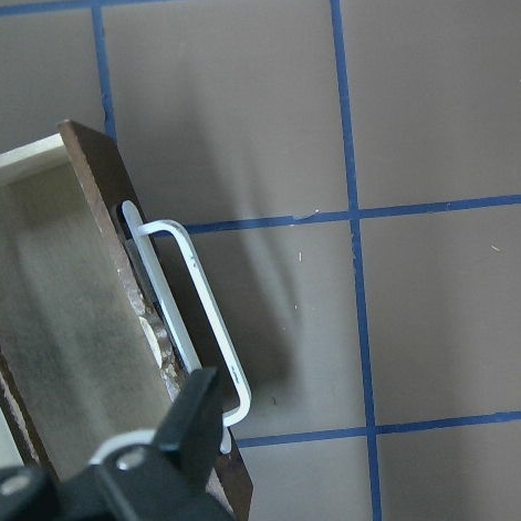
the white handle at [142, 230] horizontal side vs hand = left
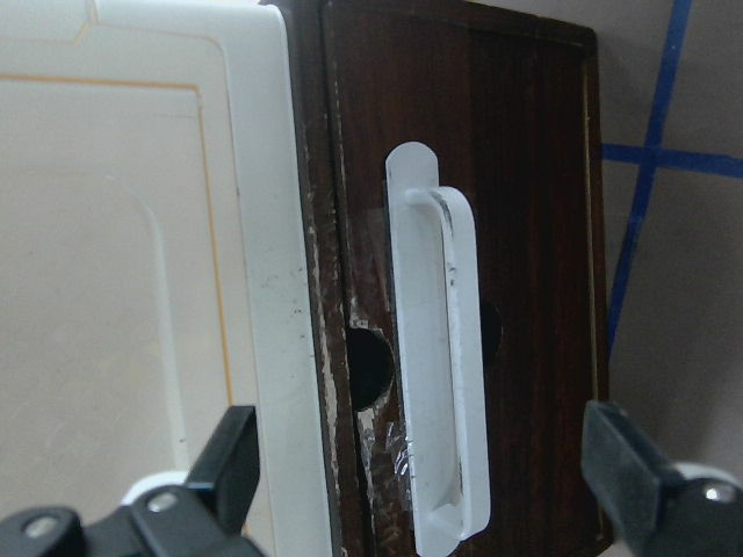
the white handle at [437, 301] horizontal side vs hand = right
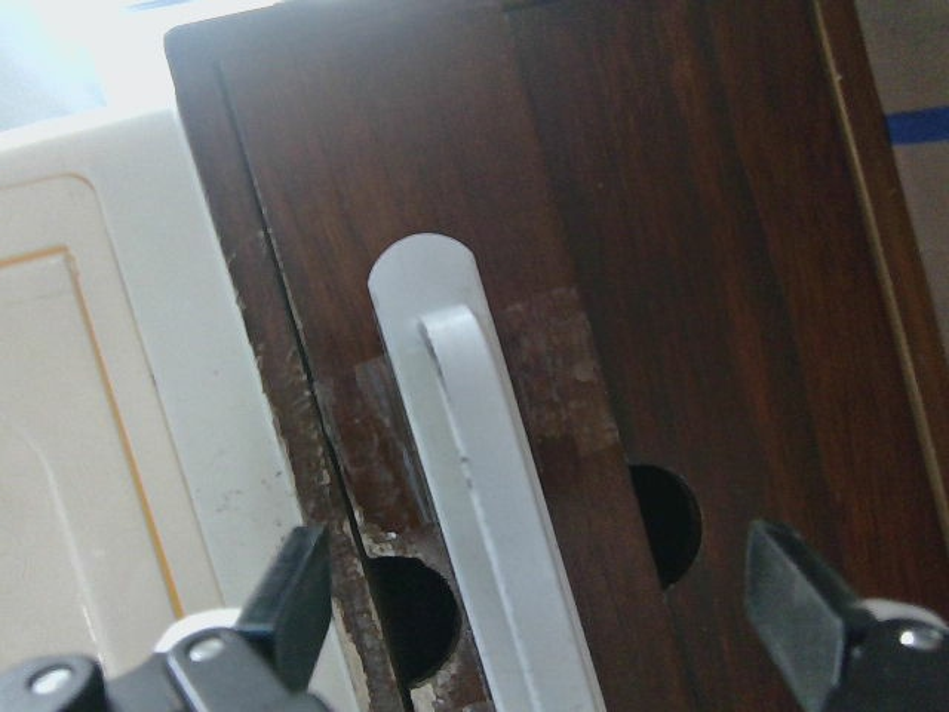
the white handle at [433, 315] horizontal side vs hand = left
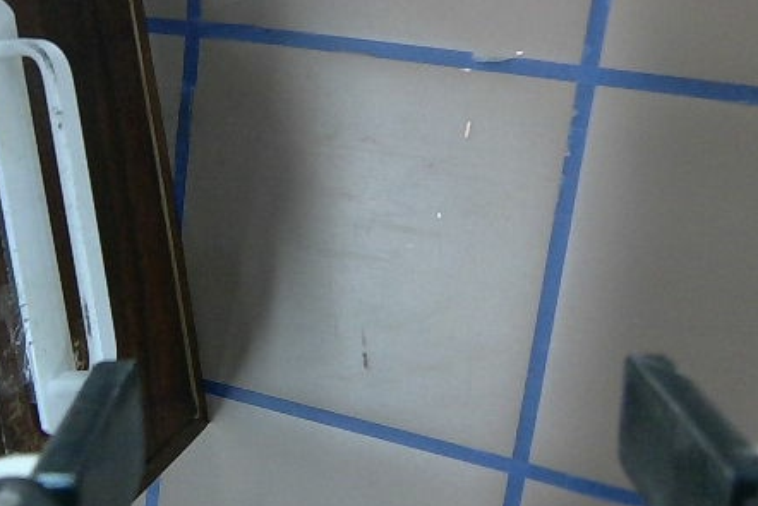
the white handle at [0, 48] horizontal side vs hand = left
